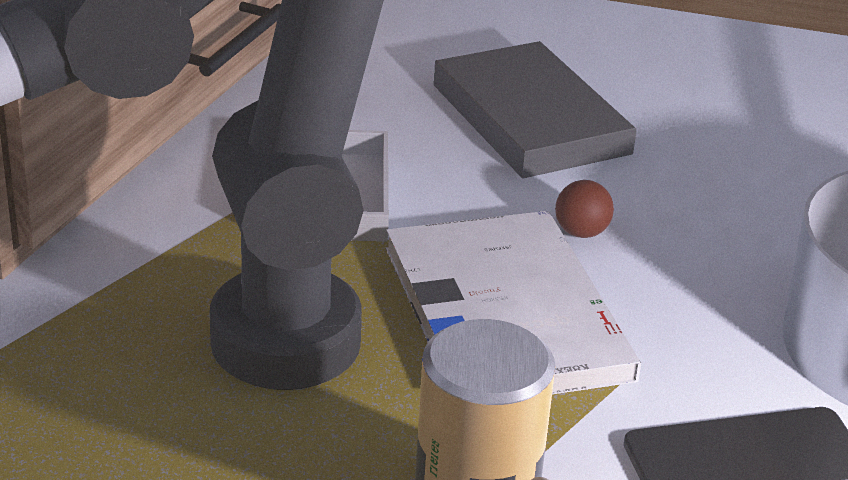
depth from camera for the box at pixel 533,109
(Unit: m) Answer in a sentence.
That's 1.303 m.
Pixel 364,149 is how far from the camera, in m? Tell me briefly.
Approximately 1.271 m.
Need depth of the book at pixel 515,289 from the camera. (Unit: m) Answer in a sentence.
It's roughly 1.112 m from the lens.
